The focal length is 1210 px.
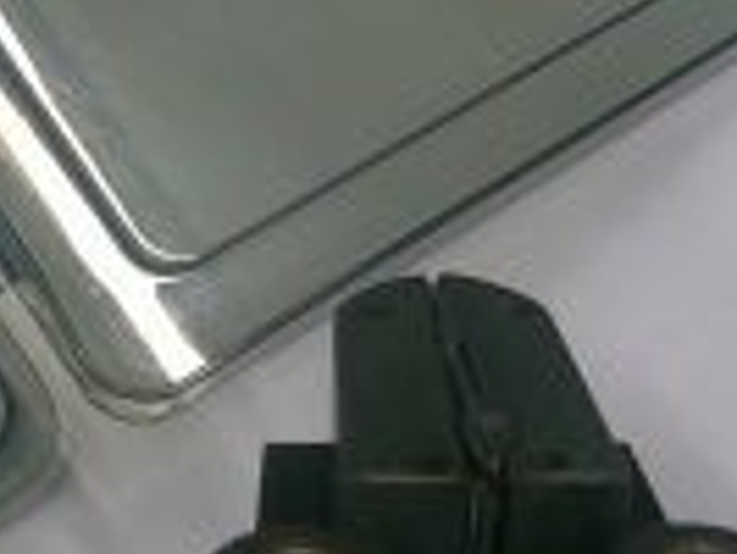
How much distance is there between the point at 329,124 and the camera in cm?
16.6

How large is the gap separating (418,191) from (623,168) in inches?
1.14

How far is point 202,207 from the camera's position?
0.526ft

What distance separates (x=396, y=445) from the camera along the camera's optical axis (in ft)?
0.268

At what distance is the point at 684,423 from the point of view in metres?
0.158

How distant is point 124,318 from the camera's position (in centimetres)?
15.4

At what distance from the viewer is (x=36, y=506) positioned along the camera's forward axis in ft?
0.486

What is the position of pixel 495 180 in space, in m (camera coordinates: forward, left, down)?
(0.166, -0.017, -0.013)

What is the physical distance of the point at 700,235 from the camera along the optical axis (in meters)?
0.166

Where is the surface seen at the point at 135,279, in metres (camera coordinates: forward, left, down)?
(0.156, 0.030, 0.000)

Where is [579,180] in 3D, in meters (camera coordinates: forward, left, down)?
(0.168, -0.029, -0.013)

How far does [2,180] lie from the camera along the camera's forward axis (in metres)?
0.157

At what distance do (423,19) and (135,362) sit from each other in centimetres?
6.3

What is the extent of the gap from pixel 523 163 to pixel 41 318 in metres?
0.068

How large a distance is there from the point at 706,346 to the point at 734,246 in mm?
15

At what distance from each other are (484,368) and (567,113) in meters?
0.086

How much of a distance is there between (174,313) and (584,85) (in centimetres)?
6.6

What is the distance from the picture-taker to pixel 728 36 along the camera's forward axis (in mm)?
175
